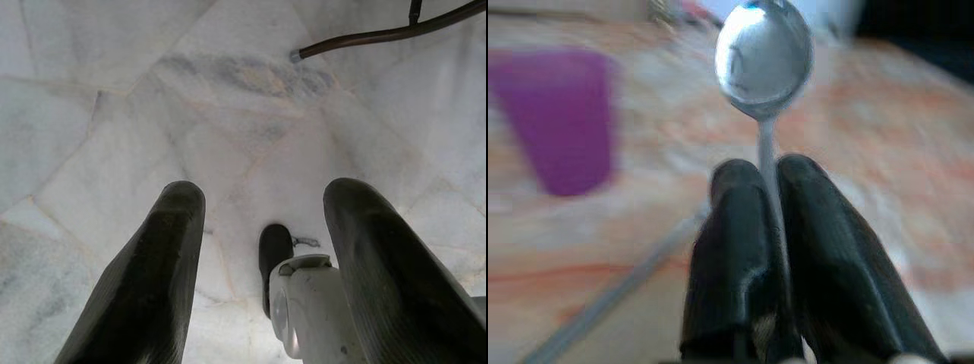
Q: Please tell me the depth of the point at <297, 55> as seen from the camera. Answer in millimeters.
A: Approximately 658 millimetres
Q: Tell me the distance from the viewpoint to the pale marble floor at <114, 114>. Answer in millimeters.
A: Approximately 675 millimetres
Q: Distance of the point at <215, 245> from camera < 1500 millimetres? (yes/no)
A: Yes
